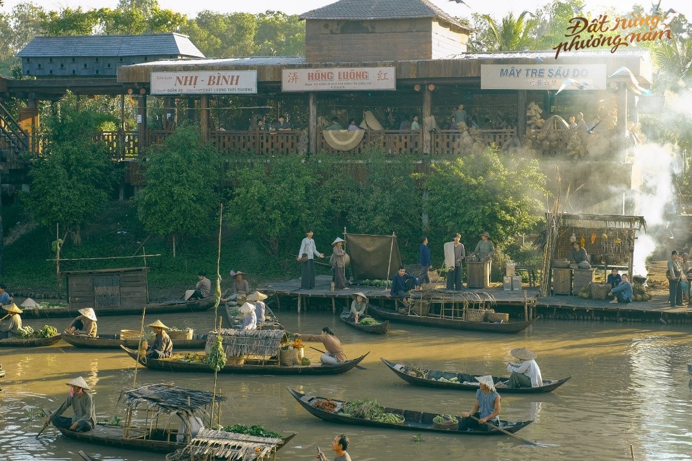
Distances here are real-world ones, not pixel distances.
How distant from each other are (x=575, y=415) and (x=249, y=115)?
20873 mm

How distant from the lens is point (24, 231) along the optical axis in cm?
3167

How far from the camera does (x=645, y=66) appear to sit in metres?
27.8

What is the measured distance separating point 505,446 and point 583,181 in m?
14.5

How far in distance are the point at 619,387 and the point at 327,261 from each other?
479 inches

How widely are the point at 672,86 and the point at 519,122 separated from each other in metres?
13.7

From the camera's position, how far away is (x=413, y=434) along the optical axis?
14875 millimetres

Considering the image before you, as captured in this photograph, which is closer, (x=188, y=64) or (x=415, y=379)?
(x=415, y=379)

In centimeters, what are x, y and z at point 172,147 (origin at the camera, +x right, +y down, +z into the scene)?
(-526, -251, 2927)

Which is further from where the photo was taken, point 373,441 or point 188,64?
point 188,64

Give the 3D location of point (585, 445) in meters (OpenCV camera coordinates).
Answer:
(3.59, 3.23, 14.53)

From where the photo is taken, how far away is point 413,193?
28.2 m

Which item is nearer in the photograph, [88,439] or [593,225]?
[88,439]

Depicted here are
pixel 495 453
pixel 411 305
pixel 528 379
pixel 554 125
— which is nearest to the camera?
pixel 495 453

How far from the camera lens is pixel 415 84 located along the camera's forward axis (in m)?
29.5

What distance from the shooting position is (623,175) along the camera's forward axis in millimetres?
27000

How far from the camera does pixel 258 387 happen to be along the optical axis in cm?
1806

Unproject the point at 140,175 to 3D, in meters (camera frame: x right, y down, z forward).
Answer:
(-6.53, -1.74, 30.73)

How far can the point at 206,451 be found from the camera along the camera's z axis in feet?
41.7

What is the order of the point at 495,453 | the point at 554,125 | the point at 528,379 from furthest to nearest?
the point at 554,125, the point at 528,379, the point at 495,453

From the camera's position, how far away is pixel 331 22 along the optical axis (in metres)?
30.5

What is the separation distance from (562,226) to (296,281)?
24.5ft

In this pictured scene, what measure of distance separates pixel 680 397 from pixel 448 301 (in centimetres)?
722
